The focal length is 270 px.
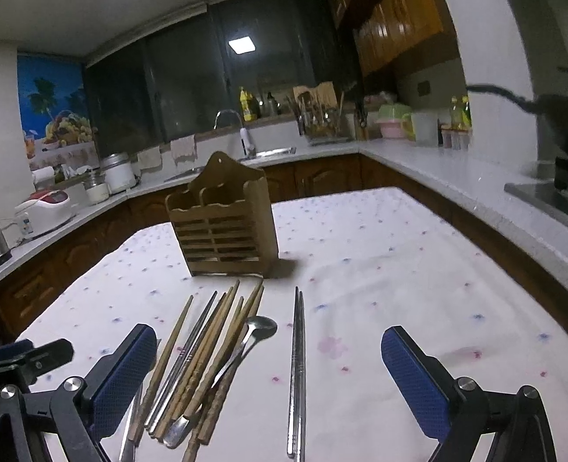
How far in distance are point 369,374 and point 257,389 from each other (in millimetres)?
97

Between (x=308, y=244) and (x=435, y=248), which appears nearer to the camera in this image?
(x=435, y=248)

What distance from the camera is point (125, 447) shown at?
141 millimetres

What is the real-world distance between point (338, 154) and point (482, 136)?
781mm

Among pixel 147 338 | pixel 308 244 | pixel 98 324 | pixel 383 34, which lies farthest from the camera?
pixel 383 34

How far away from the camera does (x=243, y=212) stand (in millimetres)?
351

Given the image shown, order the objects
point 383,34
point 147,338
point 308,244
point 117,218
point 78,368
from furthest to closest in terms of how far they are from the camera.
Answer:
point 117,218
point 383,34
point 308,244
point 78,368
point 147,338

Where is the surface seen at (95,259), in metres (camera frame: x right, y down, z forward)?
(-0.987, 0.135, 1.164)

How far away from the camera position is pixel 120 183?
5.549 ft

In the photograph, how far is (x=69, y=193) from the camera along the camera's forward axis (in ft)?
4.907

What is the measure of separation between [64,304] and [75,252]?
2.873 feet

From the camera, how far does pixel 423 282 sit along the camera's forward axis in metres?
0.294

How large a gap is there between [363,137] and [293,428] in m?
1.749

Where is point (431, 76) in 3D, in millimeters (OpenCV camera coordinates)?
(883, -924, 1233)

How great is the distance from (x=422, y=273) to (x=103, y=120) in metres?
2.732

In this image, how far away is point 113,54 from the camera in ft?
5.742

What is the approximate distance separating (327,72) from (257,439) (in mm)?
2171

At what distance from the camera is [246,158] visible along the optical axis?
1753 millimetres

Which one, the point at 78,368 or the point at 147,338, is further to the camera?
the point at 78,368

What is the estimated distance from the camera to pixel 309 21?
5.488 ft

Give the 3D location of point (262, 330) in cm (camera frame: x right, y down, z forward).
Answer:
(-2.2, 10.6, 27.8)

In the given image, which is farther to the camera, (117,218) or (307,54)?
(307,54)

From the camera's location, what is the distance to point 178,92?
192.6 cm
